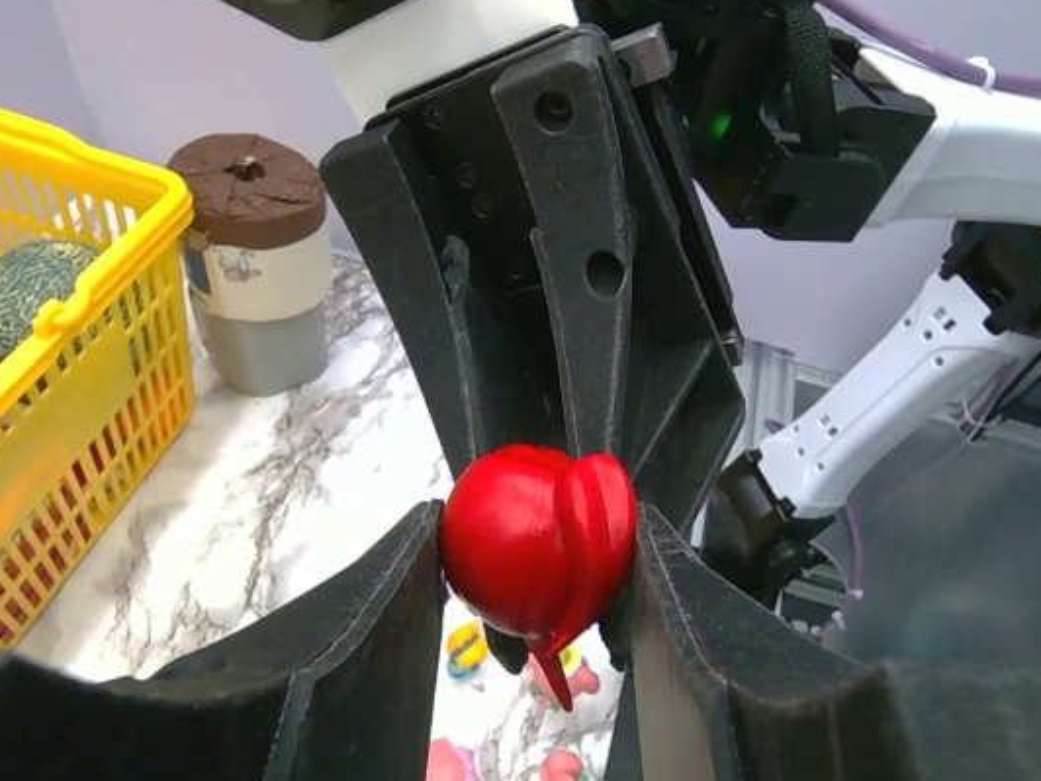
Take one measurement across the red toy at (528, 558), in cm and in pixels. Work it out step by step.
Actual size ≈ 3.3 cm
Opposite edges: (441, 522), (616, 594)
Apparent size = √((616 - 441)² + (594 - 522)²) = 189 px
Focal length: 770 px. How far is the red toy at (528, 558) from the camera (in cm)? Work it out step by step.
Distance from the camera = focal length · actual size / apparent size = 770 · 3.3 / 189 = 13.4 cm
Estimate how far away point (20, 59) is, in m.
0.751
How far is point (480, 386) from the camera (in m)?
0.173
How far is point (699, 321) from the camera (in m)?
0.184
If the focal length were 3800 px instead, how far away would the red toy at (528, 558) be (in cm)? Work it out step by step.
Distance from the camera = focal length · actual size / apparent size = 3800 · 3.3 / 189 = 66.3 cm
